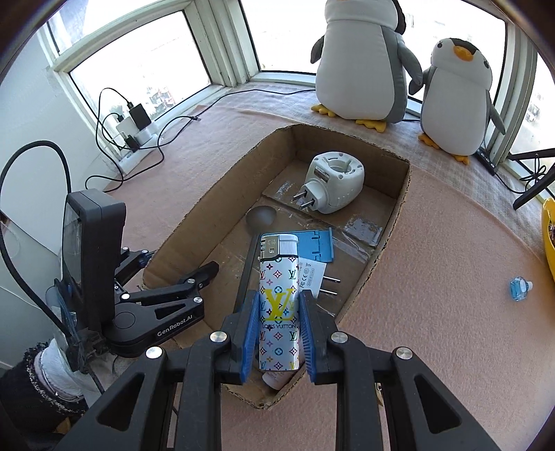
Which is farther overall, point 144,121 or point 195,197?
point 144,121

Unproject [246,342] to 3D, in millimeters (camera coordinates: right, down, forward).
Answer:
(-13, 40, 77)

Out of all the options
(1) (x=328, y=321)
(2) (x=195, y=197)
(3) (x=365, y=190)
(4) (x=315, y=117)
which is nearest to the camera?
(1) (x=328, y=321)

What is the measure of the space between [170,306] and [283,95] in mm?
508

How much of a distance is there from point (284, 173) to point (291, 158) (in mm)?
28

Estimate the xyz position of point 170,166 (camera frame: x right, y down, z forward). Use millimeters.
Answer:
(-215, -150, 369)

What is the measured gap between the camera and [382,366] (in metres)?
0.064

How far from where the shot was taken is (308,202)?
0.688 ft

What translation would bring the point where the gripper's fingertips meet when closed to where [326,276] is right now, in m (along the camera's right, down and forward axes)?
(0.046, -0.002, 0.075)

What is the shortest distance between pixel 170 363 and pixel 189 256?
0.562ft

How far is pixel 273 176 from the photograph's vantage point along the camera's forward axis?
10.87 inches

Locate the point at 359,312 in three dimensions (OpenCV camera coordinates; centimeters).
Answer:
(7.7, 6.8, 18.6)

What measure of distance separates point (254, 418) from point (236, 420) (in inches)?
0.78

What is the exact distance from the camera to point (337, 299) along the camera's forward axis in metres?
0.193

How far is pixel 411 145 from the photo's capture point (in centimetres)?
28.3

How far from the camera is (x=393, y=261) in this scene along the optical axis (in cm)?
20.2

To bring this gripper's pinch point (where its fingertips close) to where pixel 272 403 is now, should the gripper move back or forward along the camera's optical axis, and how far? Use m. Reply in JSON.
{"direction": "back", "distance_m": 0.021}

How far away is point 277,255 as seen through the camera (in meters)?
0.122

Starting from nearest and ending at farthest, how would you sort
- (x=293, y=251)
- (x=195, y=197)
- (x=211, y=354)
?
(x=211, y=354) < (x=293, y=251) < (x=195, y=197)

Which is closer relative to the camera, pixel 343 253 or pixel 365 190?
pixel 343 253

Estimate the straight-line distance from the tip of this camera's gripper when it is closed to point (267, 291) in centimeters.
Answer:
1.7

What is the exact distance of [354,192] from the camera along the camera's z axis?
206mm

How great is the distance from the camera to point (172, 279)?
21.2cm

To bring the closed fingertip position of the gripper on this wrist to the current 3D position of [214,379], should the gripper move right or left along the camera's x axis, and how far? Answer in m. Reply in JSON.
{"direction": "left", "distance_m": 0.022}

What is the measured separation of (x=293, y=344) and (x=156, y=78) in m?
0.676

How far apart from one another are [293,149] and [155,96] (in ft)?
1.574
